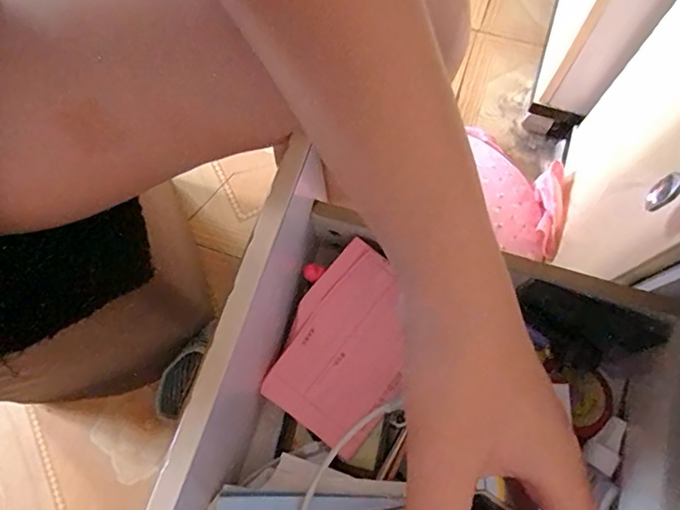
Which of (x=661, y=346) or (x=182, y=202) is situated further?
(x=182, y=202)

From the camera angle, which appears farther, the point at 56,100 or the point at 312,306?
the point at 312,306

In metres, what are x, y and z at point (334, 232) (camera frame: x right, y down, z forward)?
(-0.005, -0.019, 0.437)

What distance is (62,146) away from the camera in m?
0.36

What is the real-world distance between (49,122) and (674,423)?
0.48m

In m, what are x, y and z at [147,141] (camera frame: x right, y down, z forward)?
(-0.140, -0.083, 0.371)

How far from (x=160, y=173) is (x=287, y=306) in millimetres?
152

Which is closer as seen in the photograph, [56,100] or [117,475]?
[56,100]

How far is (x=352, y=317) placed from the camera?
1.406 feet

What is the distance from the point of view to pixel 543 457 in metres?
0.18

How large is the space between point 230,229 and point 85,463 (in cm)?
35.8

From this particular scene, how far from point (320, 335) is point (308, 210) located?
104 mm

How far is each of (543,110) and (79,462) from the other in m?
0.77

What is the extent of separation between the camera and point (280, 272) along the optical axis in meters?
0.42

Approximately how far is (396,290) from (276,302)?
100mm

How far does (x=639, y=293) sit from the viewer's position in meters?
0.37

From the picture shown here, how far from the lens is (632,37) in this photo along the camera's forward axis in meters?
0.71

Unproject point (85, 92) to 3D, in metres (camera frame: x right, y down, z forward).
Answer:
(-0.166, -0.106, 0.334)

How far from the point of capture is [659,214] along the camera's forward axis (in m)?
0.70

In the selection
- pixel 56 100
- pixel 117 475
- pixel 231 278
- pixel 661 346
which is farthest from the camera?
pixel 231 278

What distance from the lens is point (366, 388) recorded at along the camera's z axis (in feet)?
1.39

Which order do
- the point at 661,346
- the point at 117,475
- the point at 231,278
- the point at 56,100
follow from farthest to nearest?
1. the point at 231,278
2. the point at 117,475
3. the point at 661,346
4. the point at 56,100

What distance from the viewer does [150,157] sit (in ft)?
1.28
